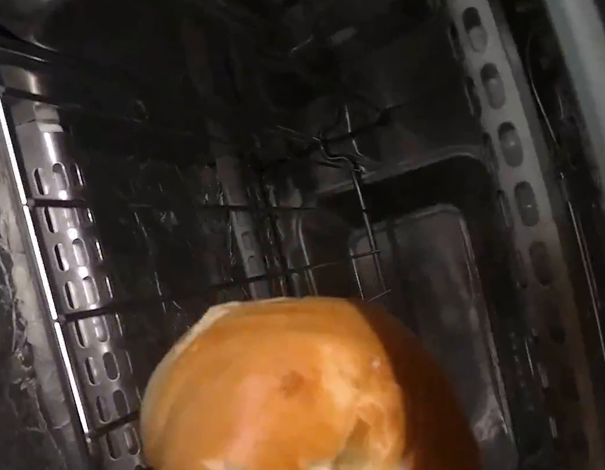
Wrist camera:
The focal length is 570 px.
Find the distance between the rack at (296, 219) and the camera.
379mm

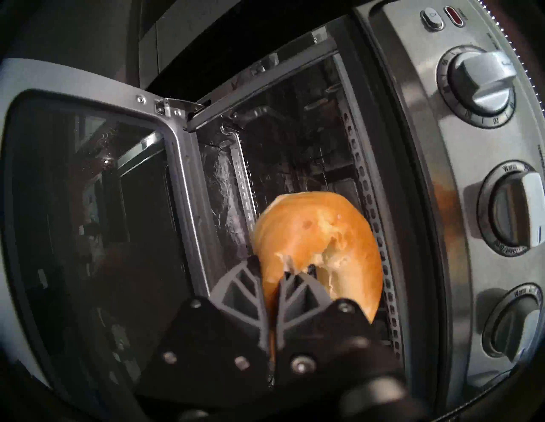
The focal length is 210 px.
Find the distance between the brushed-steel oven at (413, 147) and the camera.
108mm

